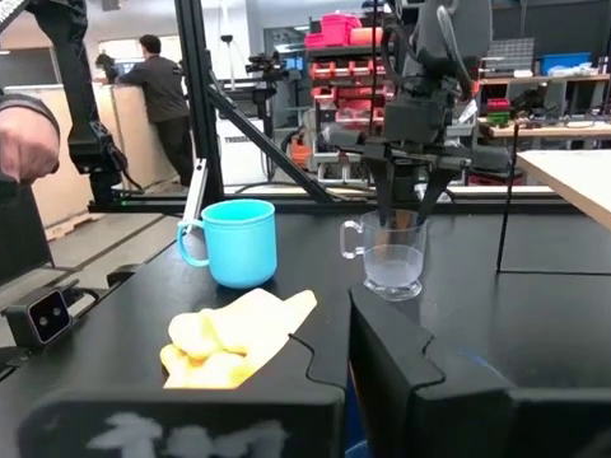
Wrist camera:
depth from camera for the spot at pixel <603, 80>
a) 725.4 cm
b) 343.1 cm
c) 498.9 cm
b)
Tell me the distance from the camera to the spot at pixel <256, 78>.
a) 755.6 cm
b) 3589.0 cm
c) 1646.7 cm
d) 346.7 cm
d)
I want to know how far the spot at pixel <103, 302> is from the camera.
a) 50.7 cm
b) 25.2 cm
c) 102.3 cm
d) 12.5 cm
a)
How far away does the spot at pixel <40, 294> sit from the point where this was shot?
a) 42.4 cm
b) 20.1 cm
a)
